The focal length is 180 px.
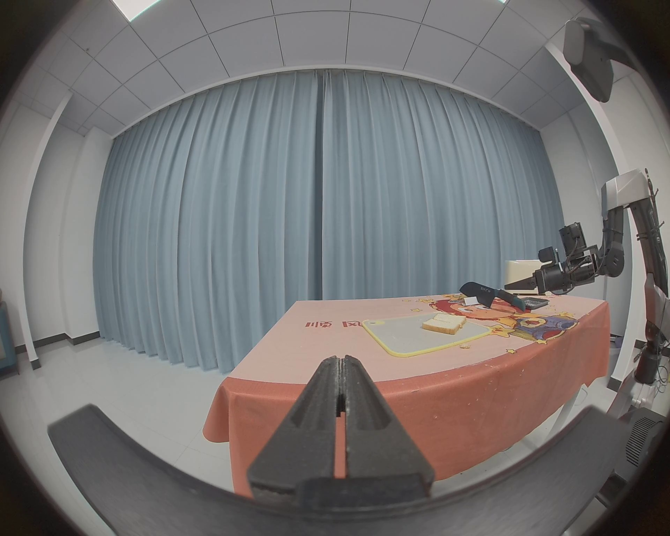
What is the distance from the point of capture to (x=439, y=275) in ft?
4.256

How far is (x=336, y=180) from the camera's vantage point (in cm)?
124.8

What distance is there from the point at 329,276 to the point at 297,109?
1.446 metres

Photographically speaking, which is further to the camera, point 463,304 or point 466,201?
point 466,201

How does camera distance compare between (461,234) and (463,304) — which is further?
(461,234)

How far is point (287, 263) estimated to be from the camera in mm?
1237

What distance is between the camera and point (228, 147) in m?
1.214

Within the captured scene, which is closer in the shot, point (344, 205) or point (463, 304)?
point (463, 304)

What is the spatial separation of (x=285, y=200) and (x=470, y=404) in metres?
1.351

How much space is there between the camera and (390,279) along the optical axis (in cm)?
126.9

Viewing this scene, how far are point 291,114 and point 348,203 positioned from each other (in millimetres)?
935

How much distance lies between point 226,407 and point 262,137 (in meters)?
1.661

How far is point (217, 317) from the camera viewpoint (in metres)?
1.228

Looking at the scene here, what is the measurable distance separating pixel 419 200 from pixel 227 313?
5.592 feet

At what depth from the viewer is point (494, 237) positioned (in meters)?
1.280

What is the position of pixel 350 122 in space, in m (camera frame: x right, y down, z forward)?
(0.123, -1.176, 1.218)

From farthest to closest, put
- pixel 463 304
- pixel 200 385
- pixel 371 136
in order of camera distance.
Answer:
1. pixel 371 136
2. pixel 200 385
3. pixel 463 304

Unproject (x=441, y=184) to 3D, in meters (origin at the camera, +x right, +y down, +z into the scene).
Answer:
(0.861, -0.675, 1.264)

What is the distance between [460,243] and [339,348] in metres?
1.447

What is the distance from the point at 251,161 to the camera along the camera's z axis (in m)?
1.218

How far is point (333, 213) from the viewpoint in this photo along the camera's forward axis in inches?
48.94

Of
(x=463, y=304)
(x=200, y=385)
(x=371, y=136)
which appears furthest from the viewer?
(x=371, y=136)

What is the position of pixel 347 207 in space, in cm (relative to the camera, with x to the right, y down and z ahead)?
(8.8, -42.7, 124.2)
